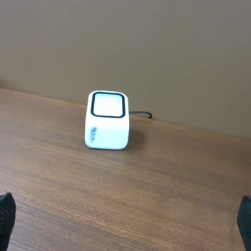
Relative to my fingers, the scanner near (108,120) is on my left.
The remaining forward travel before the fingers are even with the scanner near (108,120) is 13.9 in.
